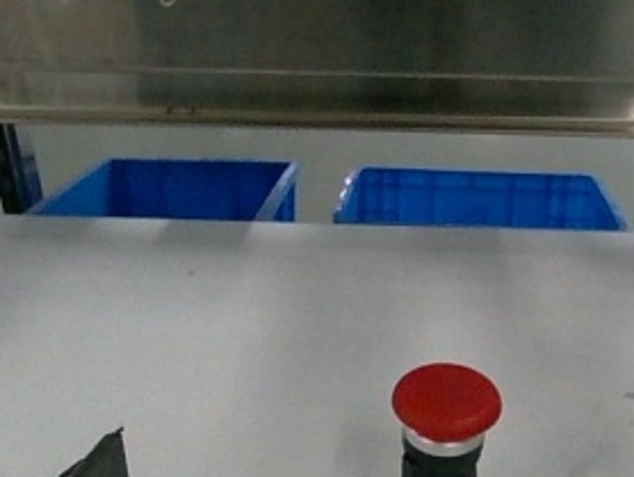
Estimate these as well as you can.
Before I pick it up, is the red button wider than 2.4 centimeters?
yes
So how far away from us is the red button in this picture? Reply in plain English.
From the viewpoint of this photo, the red button is 32.0 centimeters away.
